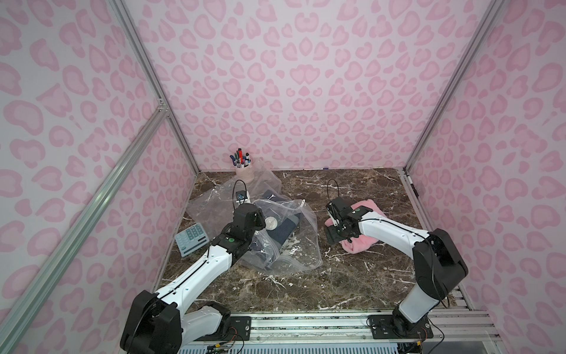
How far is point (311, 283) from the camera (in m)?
0.850
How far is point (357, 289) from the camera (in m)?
0.833
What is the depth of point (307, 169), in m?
1.248
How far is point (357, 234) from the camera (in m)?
0.659
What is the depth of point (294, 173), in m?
1.224
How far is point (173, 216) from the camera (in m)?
1.058
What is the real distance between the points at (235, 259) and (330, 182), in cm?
72.4
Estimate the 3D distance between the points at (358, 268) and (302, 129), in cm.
67.6
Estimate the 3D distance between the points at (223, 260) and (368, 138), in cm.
91.3
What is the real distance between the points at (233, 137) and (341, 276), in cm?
81.3
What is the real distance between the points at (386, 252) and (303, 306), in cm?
40.8
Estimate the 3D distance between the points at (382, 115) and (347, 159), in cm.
29.7
